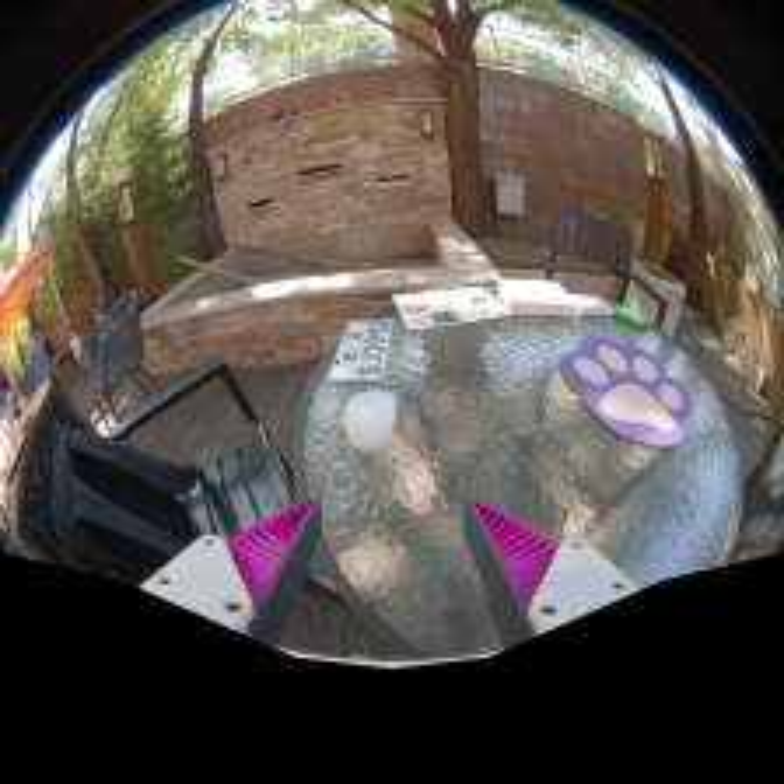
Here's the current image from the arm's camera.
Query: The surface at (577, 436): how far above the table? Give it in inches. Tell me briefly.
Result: It's 0.0 inches up.
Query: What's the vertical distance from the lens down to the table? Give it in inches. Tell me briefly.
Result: It's 10.7 inches up.
